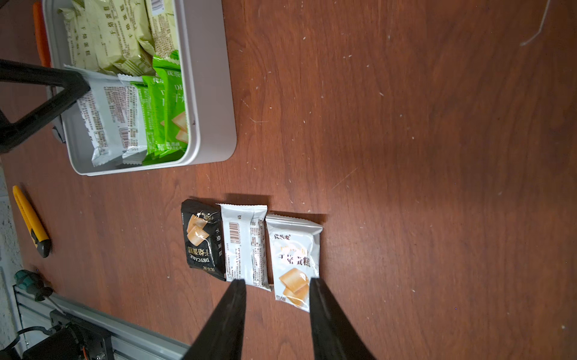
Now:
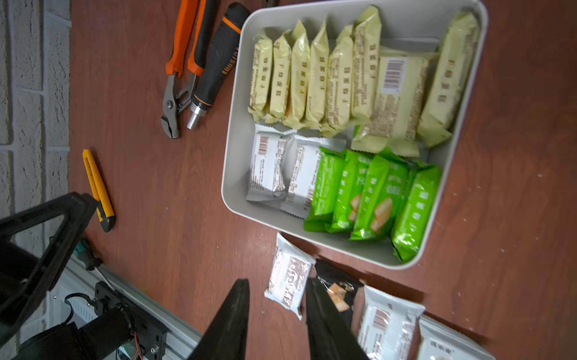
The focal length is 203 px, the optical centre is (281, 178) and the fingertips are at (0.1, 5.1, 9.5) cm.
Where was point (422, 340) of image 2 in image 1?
[269, 237]
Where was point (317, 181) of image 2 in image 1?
[143, 116]
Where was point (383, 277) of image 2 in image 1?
[236, 194]
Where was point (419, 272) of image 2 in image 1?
[257, 176]
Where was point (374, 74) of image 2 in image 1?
[138, 1]
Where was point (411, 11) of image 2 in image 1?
out of view
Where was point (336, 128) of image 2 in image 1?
[133, 62]
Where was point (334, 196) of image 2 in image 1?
[157, 126]
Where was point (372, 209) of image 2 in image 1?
[169, 121]
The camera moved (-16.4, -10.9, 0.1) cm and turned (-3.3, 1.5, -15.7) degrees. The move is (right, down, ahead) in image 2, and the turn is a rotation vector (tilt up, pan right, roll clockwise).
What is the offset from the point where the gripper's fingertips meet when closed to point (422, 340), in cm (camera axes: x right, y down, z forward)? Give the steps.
In image 1: (269, 237)
Lens distortion: small
Without the rotation = (269, 237) rotated by (3.3, -1.5, 15.7) degrees = (250, 219)
Shift in x = 250 − 422 = -172 px
Pixels from centre = 250 − 281 = -31 px
Depth = (focal length × move right − pixels from centre × move ahead) / shift = (203 × (-16.4) − (-31) × 0.1) / (-172) = (-3329.2 − (-3.1)) / (-172) = -3326.1 / (-172) = 19.3 cm
Right of the camera ≈ 13.6 cm
Down from the camera ≈ 14.4 cm
From the fingertips = (right, down, depth) − fingertips = (13.6, 14.4, 19.3) − (0.1, 5.1, 9.5) = (13.5, 9.3, 9.8) cm
Would closing now pinch that exact spot? no
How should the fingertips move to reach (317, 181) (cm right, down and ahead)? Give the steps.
In image 1: (143, 116)
Lens distortion: small
Without the rotation = (143, 116) rotated by (3.3, -1.5, 15.7) degrees = (156, 64)
Shift in x = 156 − 317 = -161 px
Pixels from centre = 156 − 281 = -125 px
Depth = (focal length × move right − pixels from centre × move ahead) / shift = (203 × (-16.4) − (-125) × 0.1) / (-161) = (-3329.2 − (-12.5)) / (-161) = -3316.7 / (-161) = 20.6 cm
Right of the camera = (x − centre x) × depth / focal length = (317 − 281) × 20.6 / 203 = 3.7 cm
Down from the camera = (y − centre y) × depth / focal length = (181 − 178) × 20.6 / 203 = 0.3 cm
From the fingertips = (right, down, depth) − fingertips = (3.7, 0.3, 20.6) − (0.1, 5.1, 9.5) = (3.6, -4.8, 11.1) cm
Would closing now pinch that exact spot? no
